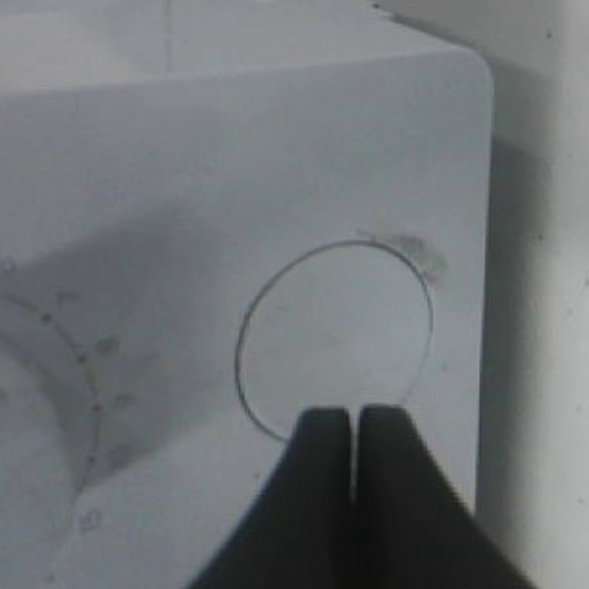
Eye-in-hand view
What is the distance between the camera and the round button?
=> Measured from the camera, the round button is 0.157 m away.
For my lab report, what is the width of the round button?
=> A grasp on the round button requires a jaw opening of about 0.034 m.
